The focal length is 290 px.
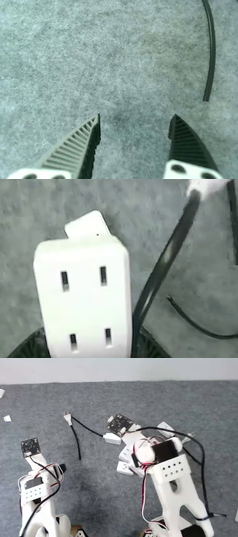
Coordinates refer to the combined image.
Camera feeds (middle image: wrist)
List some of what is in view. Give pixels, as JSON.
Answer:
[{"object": "socket block", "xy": [82, 293]}]

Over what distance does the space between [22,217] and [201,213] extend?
148 mm

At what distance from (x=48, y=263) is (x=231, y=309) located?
8.50 inches

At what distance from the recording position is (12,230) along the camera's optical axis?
0.23m

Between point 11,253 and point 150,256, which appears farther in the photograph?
point 150,256

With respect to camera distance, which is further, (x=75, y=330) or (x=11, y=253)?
(x=11, y=253)

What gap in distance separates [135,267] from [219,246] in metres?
0.08

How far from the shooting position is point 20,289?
0.762ft

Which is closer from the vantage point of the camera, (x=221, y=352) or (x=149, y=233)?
(x=149, y=233)

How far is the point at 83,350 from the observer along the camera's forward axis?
111mm

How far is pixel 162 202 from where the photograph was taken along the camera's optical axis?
246 millimetres

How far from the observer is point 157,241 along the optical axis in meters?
0.25

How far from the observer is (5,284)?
230mm

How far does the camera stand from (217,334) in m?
0.27

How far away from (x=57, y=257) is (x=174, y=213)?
6.73 inches

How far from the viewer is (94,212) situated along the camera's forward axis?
0.714 feet

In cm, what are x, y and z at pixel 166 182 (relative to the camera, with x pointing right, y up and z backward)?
(3.8, 7.0, -24.5)

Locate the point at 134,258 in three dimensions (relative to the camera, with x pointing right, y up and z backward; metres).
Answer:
(0.013, 0.009, -0.247)
